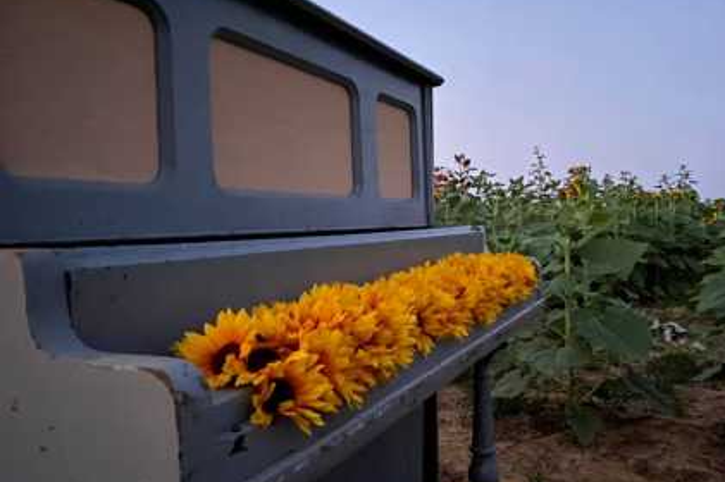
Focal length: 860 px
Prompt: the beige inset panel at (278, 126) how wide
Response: 49 centimetres.

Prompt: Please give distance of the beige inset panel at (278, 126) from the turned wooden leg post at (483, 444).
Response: 150 centimetres.

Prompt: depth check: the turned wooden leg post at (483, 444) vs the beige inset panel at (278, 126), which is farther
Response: The turned wooden leg post.

